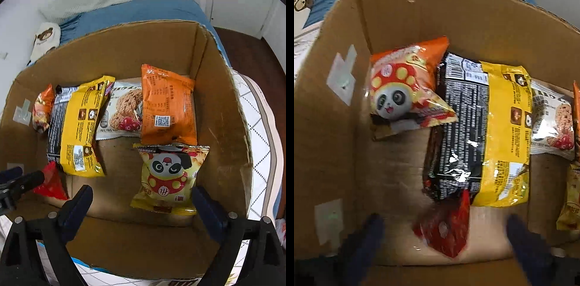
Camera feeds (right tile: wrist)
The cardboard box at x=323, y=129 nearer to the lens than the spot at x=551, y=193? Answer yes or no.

Yes

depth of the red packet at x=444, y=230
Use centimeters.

13.3

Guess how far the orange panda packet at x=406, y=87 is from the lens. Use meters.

0.136

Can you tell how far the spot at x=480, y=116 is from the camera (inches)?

6.1

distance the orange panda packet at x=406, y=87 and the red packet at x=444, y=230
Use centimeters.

11.6

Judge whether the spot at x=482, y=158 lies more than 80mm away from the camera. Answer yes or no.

Yes

